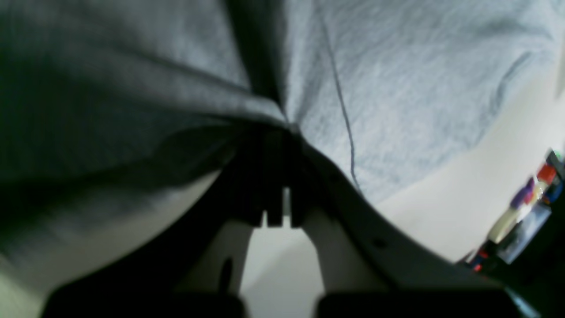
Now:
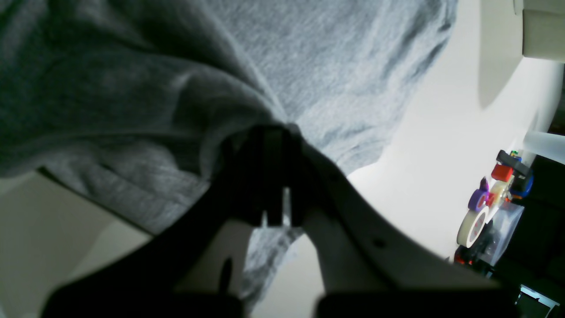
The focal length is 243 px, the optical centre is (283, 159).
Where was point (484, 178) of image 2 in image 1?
[531, 176]
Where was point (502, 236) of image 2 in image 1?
[526, 237]
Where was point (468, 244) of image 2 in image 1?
[497, 240]
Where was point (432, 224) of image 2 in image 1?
[479, 215]
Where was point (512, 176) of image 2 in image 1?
[552, 180]
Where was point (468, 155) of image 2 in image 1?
[534, 150]
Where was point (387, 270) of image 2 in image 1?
on the gripper
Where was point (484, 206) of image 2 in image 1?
[524, 204]
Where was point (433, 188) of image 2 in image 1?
[497, 179]
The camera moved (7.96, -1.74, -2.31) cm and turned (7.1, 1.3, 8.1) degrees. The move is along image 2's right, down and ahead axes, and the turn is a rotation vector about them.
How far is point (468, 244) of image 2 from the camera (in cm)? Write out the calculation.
In image 1: (497, 240)
Lens distortion: small
With the camera's turn undone = (497, 240) rotated by (-7.1, -1.3, -8.1) degrees = (508, 241)
Disparity in x = 508 - 468 = 40 px
Pixels from centre = 508 - 283 = 225 px
Depth = (focal length * move right - pixels from centre * move ahead) / disparity = (243 * 7.96 - 225 * (-2.31)) / 40 = (1934.28 - (-519.75)) / 40 = 2454.03 / 40 = 61.4 cm
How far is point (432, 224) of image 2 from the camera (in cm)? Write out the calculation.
In image 1: (479, 215)
Lens distortion: small
With the camera's turn undone = (479, 215) rotated by (-7.1, -1.3, -8.1) degrees = (484, 218)
Disparity in x = 484 - 432 = 52 px
Pixels from centre = 484 - 283 = 201 px
Depth = (focal length * move right - pixels from centre * move ahead) / disparity = (243 * 7.96 - 201 * (-2.31)) / 52 = (1934.28 - (-464.31)) / 52 = 2398.59 / 52 = 46.1 cm
